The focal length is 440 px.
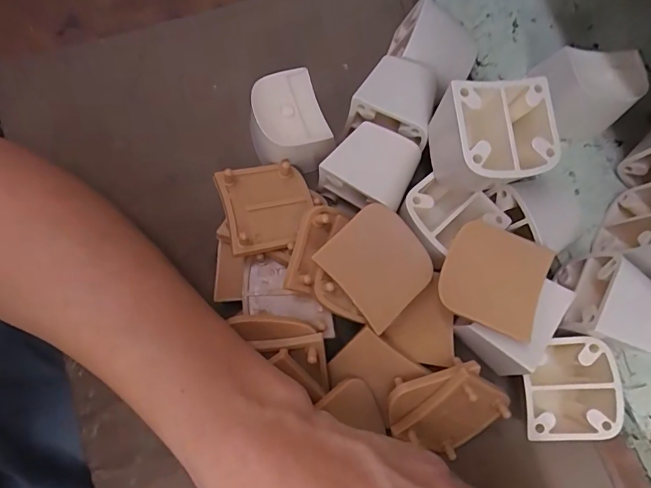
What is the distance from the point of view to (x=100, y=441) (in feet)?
0.803

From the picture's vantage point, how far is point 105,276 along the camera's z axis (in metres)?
0.181

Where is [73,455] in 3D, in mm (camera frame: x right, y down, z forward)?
(-214, 180, 372)

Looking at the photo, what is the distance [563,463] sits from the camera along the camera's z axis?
0.872ft

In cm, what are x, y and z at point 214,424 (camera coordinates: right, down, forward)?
(-4.0, 6.5, 15.9)

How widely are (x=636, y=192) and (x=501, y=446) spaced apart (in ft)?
0.577

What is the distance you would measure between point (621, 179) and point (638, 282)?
0.094 metres

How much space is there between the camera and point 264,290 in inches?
9.83

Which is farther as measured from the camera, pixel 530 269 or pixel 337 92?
pixel 337 92

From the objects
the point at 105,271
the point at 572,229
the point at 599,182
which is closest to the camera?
the point at 105,271

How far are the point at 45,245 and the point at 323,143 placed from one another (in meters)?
0.147

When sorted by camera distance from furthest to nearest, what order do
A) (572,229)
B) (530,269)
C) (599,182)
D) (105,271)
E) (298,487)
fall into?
(599,182), (572,229), (530,269), (105,271), (298,487)

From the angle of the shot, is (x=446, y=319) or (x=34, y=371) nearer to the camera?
(x=446, y=319)

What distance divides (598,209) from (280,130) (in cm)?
21.0

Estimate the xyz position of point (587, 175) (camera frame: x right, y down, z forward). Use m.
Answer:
(0.173, -0.045, 0.289)

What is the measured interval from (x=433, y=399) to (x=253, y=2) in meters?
0.284

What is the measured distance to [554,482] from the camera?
0.265 metres

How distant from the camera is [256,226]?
9.57 inches

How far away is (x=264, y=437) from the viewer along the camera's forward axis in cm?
15.8

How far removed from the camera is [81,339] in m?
0.168

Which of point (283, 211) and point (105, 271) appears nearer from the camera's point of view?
point (105, 271)

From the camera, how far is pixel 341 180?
23.7 centimetres

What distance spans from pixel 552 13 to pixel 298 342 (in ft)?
0.945
